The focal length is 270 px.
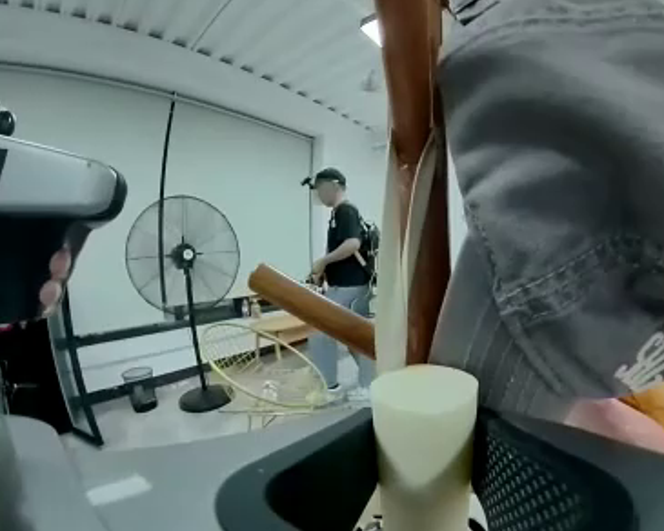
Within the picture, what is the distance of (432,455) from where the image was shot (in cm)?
7.5

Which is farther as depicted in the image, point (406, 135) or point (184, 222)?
point (184, 222)

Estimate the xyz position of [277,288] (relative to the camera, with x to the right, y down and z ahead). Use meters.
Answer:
(-0.028, 0.012, 0.148)

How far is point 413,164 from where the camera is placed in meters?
0.113

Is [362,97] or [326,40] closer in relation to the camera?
[326,40]

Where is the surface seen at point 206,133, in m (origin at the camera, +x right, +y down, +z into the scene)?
(-1.323, -1.299, 2.734)

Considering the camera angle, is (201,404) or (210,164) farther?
(210,164)

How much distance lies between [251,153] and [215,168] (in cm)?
46.4

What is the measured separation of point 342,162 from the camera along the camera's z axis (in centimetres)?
374.1

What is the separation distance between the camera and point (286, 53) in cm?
239.1

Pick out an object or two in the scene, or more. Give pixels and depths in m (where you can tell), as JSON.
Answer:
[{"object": "cream handle", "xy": [424, 460], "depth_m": 0.076}, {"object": "grey cap", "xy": [610, 188]}]

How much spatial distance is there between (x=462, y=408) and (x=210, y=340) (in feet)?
9.537

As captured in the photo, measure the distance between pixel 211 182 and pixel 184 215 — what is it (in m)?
1.064

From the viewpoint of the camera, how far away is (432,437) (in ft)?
0.246

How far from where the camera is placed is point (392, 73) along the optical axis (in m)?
0.093

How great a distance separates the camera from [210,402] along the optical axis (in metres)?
1.838

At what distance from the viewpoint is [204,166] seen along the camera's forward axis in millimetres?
2773

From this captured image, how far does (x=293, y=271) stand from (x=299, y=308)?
345.1 centimetres
